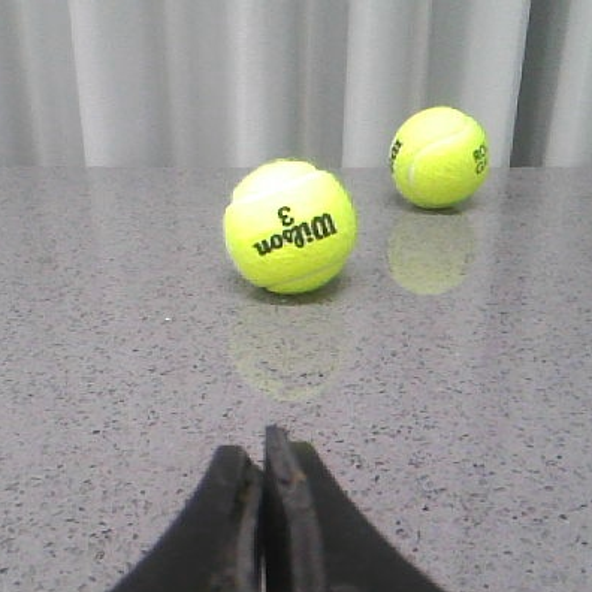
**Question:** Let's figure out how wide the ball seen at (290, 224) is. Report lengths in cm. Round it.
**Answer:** Around 6 cm

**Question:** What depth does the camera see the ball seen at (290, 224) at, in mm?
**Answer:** Around 349 mm

